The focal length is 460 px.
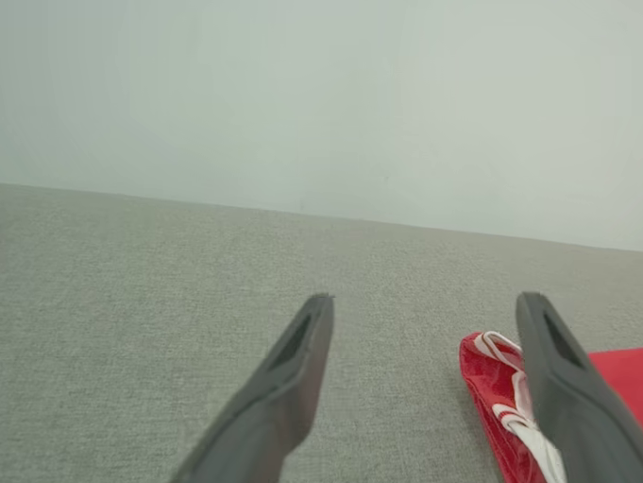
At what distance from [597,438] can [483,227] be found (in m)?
0.715

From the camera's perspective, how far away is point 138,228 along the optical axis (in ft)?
1.256

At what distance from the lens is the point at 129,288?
29.9 cm

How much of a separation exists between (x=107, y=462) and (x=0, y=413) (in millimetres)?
54

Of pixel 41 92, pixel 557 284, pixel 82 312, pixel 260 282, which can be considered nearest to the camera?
pixel 82 312

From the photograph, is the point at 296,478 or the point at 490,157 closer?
the point at 296,478

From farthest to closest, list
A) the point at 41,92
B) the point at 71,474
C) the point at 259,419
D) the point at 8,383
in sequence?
1. the point at 41,92
2. the point at 8,383
3. the point at 71,474
4. the point at 259,419

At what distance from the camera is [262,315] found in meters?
0.288

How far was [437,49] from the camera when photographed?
24.90 inches

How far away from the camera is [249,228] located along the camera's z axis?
410 millimetres

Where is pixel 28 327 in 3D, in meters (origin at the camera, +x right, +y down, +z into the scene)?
(-0.148, 0.045, 0.259)

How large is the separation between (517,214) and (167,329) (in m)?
0.628

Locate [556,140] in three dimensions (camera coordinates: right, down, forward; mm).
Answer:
(369, -165, 691)

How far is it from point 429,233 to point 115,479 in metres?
0.352

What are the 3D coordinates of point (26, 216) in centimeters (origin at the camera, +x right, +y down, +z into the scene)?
(-21.2, -1.6, 37.9)

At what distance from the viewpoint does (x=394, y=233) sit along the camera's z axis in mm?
448

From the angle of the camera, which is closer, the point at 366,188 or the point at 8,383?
the point at 8,383

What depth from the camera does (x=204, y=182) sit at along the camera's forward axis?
67.9 cm

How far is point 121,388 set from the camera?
22.7 centimetres

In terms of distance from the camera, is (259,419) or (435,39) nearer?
(259,419)

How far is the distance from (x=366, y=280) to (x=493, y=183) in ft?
1.494

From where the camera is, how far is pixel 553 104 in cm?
67.0

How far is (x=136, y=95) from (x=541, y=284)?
0.531 m
